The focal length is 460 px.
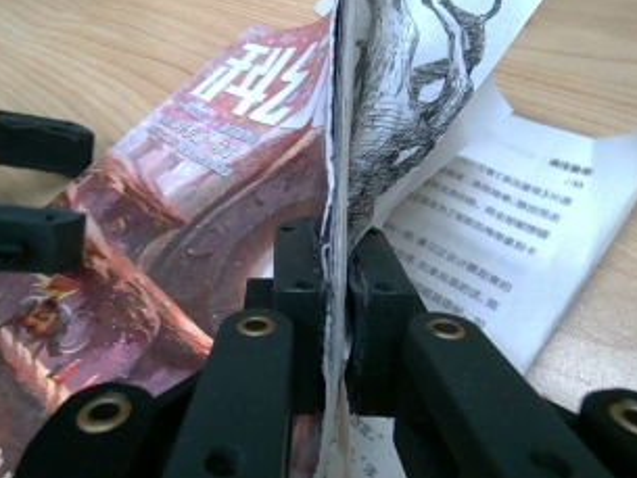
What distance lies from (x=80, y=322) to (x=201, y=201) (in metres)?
0.06

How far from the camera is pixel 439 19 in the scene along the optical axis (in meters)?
0.10

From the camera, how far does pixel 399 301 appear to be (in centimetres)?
7.9

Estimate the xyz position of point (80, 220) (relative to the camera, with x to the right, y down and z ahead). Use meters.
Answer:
(-0.085, -0.007, 0.156)

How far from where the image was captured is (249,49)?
0.732 feet

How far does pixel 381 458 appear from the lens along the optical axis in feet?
0.34

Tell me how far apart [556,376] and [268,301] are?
3.29 inches

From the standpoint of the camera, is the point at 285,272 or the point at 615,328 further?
the point at 615,328

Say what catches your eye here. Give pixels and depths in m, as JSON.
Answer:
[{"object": "printed page", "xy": [514, 232], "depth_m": 0.147}, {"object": "magazine", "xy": [191, 188], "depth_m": 0.175}]

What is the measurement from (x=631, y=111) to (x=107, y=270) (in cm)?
19.2

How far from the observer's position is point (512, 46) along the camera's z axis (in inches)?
7.43

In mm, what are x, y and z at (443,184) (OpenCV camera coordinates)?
(43, -19, 161)

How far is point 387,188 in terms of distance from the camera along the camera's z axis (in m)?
0.11

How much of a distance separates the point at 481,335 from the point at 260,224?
97mm

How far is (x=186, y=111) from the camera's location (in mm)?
202

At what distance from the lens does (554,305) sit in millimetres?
133

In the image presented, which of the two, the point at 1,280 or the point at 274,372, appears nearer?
the point at 274,372

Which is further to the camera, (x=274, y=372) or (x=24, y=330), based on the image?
(x=24, y=330)
